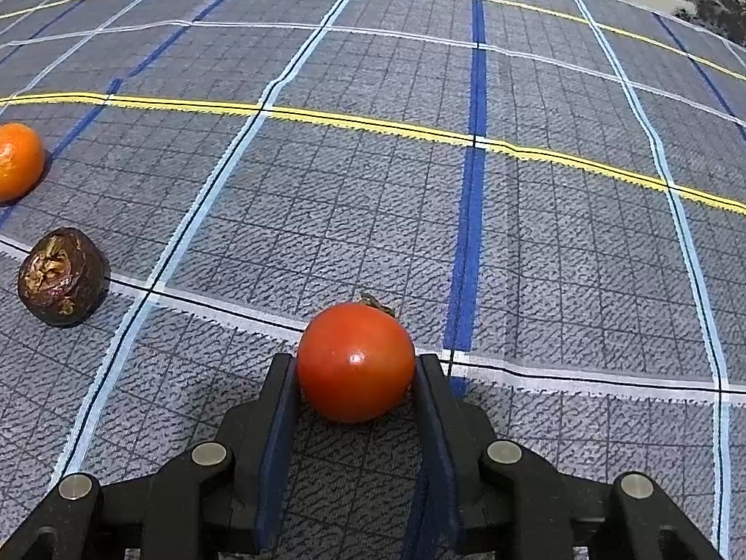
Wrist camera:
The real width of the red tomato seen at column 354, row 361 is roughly 2.9 centimetres.
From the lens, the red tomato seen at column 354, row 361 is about 10.3 centimetres away.
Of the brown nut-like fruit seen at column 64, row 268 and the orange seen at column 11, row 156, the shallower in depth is the brown nut-like fruit.
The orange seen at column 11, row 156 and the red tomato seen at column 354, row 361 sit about 18.6 centimetres from each other.
